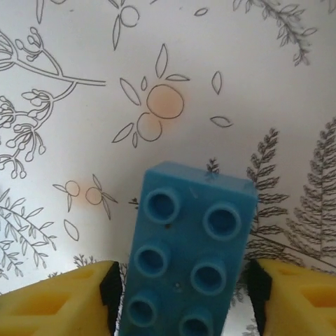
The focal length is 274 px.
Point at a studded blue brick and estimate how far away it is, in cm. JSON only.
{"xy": [190, 252], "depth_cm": 7.5}
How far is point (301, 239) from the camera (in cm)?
8.8
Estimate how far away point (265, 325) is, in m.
0.080
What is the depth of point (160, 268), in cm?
7.7
